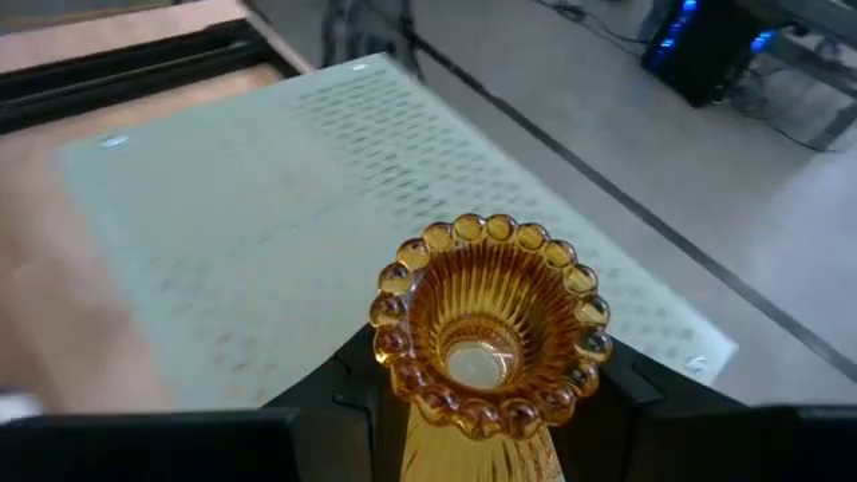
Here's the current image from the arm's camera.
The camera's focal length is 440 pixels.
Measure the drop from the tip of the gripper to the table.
approx. 9.6 inches

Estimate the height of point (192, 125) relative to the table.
approx. 5.8 inches

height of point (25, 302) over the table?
approx. 0.0 inches

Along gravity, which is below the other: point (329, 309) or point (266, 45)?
point (266, 45)

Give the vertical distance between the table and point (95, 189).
approx. 5.9 inches

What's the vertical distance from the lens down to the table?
approx. 13.4 inches

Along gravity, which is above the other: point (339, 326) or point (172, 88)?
point (339, 326)

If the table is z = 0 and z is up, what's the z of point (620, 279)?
approx. 6.0 inches

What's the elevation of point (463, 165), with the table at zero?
approx. 5.9 inches

